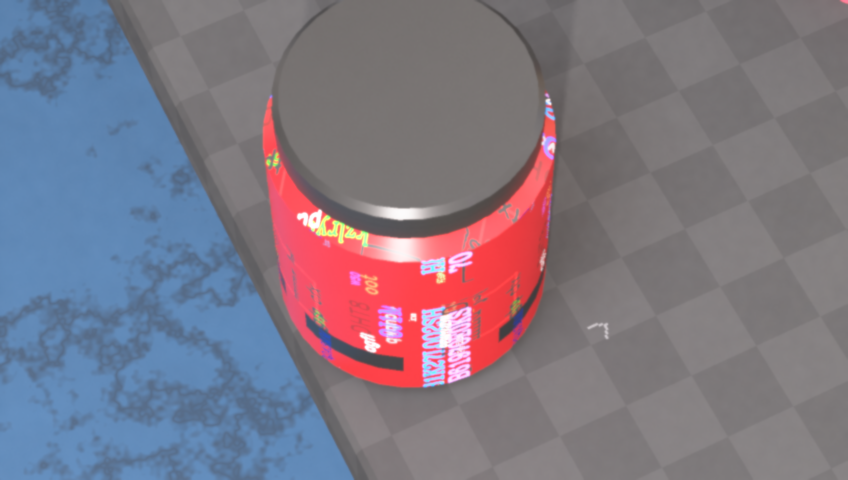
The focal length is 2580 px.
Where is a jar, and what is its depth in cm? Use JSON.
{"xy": [410, 186], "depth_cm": 67.9}
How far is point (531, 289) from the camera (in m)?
0.751
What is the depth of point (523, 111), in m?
0.689
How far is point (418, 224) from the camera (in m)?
0.679
